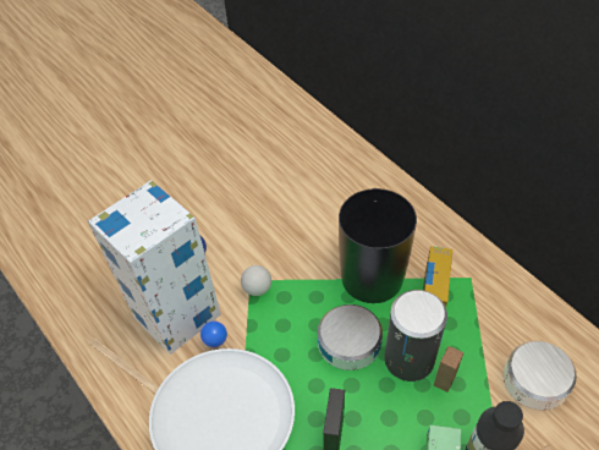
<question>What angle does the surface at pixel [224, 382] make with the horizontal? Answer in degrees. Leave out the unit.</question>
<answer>0</answer>
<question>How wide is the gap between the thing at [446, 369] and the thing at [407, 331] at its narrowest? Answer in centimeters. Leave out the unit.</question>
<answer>0.9</answer>
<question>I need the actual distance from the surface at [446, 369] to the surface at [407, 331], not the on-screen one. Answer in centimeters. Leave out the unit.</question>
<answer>8.5</answer>
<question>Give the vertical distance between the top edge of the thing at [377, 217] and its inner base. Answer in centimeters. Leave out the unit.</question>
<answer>12.9</answer>
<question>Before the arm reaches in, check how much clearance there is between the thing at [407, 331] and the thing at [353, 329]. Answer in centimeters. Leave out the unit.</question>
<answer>0.7</answer>
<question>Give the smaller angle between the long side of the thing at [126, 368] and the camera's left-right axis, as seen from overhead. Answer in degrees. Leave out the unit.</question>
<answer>38</answer>
